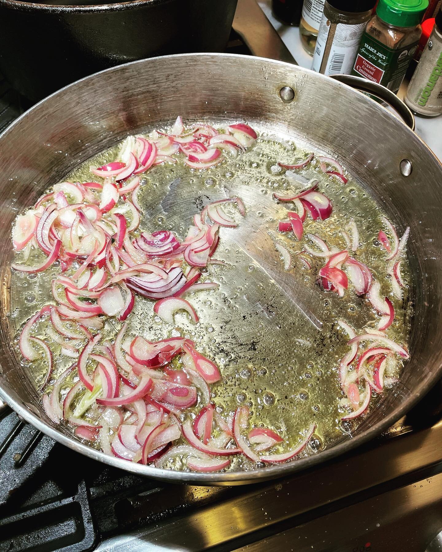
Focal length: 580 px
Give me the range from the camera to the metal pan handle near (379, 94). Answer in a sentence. The metal pan handle near (379, 94) sits 52.9 cm from the camera.
